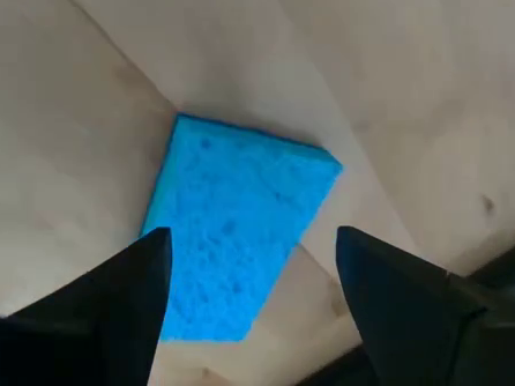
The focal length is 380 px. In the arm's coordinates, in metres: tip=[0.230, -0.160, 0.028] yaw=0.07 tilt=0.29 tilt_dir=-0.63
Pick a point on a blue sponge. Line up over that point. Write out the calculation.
Blue sponge: pixel (245, 182)
Spot straight below the gripper: (234, 196)
Offset right in the image ≈ 0.003 m
Offset up in the image ≈ 0.006 m
Image right, in the arm's axes = (cos(yaw), sin(yaw)) = (cos(0.07), sin(0.07)) = (0.998, 0.070)
Image up, in the arm's axes = (-sin(yaw), cos(yaw)) = (-0.070, 0.998)
Move = offset right · image right + offset up · image up = 0.003 · (0.998, 0.070) + 0.006 · (-0.070, 0.998) = (0.003, 0.006) m
New position = tip + move = (0.230, -0.160) + (0.003, 0.006) = (0.233, -0.154) m
Length of the move = √(0.003² + 0.006²) = 0.007 m
Already lined up (within 0.02 m)? 0.007 < 0.02, so yes
